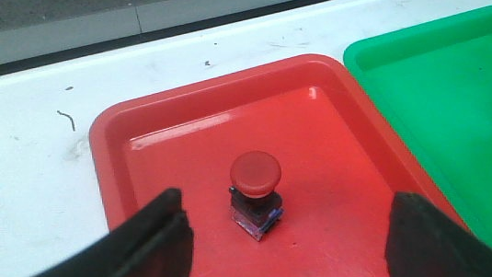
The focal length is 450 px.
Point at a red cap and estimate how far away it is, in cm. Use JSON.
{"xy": [256, 173], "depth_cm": 33.3}
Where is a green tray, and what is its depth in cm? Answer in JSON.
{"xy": [436, 76], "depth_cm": 52.7}
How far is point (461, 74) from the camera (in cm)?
53.3
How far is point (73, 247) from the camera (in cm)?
36.8
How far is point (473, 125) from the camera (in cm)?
48.0
